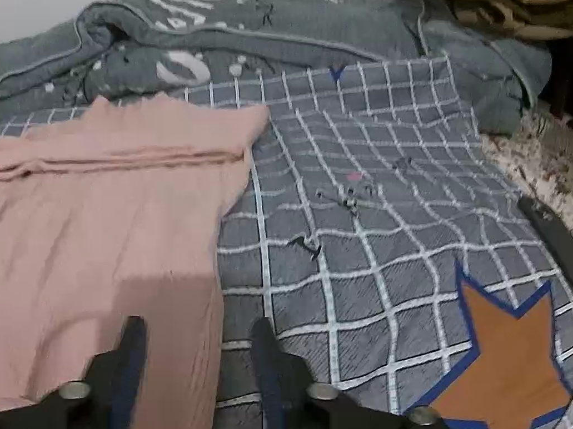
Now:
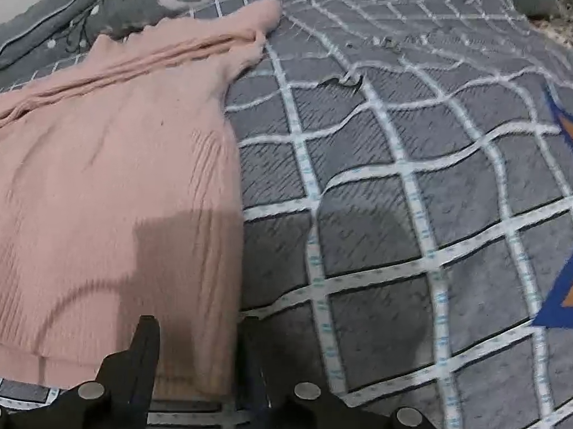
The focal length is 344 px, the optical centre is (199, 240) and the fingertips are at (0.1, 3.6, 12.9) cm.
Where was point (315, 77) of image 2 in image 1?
[287, 235]
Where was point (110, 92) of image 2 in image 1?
[110, 179]
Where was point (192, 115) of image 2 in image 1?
[184, 238]
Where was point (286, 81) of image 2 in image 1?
[265, 234]
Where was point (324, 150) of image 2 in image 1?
[283, 303]
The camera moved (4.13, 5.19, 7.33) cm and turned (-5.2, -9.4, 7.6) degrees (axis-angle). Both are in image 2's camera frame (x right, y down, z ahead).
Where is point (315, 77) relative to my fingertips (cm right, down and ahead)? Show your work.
Match in image 1: (287, 235)
Lens distortion: too large to triangulate
Depth ≈ 17.2 cm
Right of the camera ≈ 6.6 cm
Down from the camera ≈ -9.2 cm
From the fingertips = (right, down, depth) − fingertips = (6.6, -9.2, 17.2) − (0.1, 3.6, 12.9) = (6.5, -12.8, 4.3) cm
Would closing now pinch that exact spot? no
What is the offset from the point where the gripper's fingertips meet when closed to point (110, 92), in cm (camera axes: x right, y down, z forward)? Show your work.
Match in image 1: (110, 179)
Lens distortion: too large to triangulate
Depth ≈ 27.3 cm
Right of the camera ≈ -7.8 cm
Down from the camera ≈ -12.9 cm
From the fingertips = (right, down, depth) − fingertips = (-7.8, -12.9, 27.3) − (0.1, 3.6, 12.9) = (-7.9, -16.5, 14.4) cm
Would closing now pinch that exact spot? no
